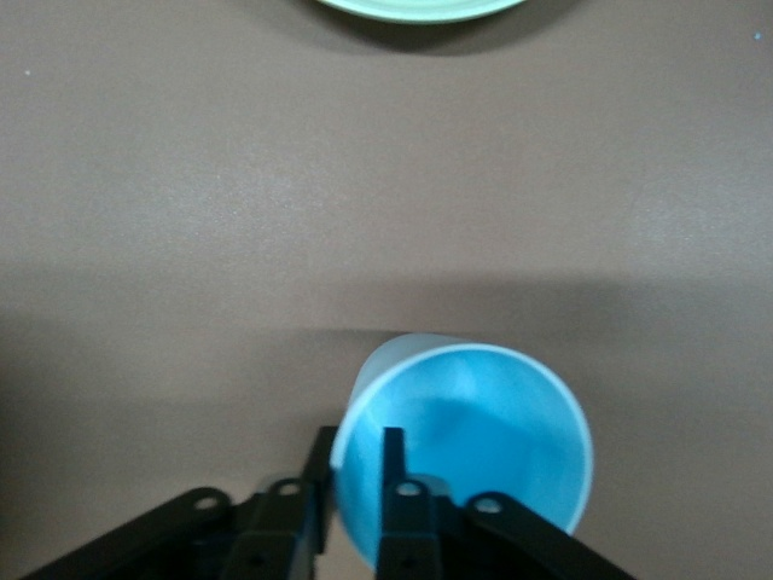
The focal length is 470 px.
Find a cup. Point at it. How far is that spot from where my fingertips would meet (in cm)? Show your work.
Where the fingertips would meet: pixel (360, 472), depth ≈ 16.4 cm
Cup: pixel (492, 423), depth ≈ 18.9 cm
Ahead = object depth - fingertip depth = 18.9 - 16.4 = 2.5 cm
Right of the fingertips ≈ 5.1 cm
Down from the fingertips ≈ -1.1 cm
Total distance = sqrt(ahead^2 + right^2 + down^2) = sqrt(2.5^2 + 5.1^2 + (-1.1)^2) = 5.8 cm
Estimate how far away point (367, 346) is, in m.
0.218
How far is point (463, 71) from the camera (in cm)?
20.7
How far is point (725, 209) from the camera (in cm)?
21.1
